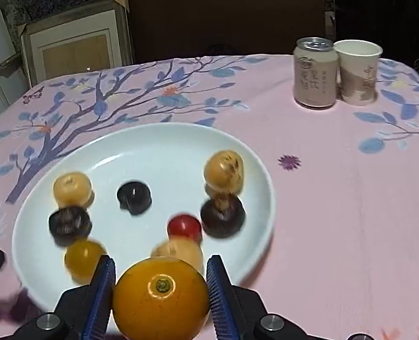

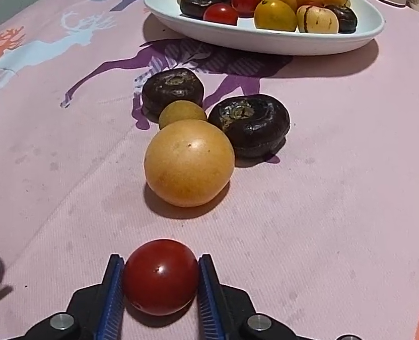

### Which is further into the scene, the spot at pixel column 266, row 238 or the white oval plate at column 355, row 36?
The white oval plate at column 355, row 36.

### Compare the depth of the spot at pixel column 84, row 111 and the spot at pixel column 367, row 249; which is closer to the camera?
The spot at pixel column 367, row 249.

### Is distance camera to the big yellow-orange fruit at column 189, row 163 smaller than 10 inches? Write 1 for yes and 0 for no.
1

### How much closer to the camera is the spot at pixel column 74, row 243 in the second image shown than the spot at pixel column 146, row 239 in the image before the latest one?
5.6 inches.

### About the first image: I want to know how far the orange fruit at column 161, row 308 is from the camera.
Roughly 3.7 inches.

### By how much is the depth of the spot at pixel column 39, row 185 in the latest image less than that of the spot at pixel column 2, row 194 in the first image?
7.9 inches.

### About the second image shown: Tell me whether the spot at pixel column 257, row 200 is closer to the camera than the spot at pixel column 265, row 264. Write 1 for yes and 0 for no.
0

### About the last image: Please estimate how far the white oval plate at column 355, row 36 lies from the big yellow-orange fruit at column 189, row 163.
Roughly 7.1 inches.

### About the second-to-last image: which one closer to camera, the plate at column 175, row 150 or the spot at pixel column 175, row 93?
The plate at column 175, row 150.

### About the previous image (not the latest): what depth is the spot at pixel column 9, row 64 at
Roughly 53.3 inches.

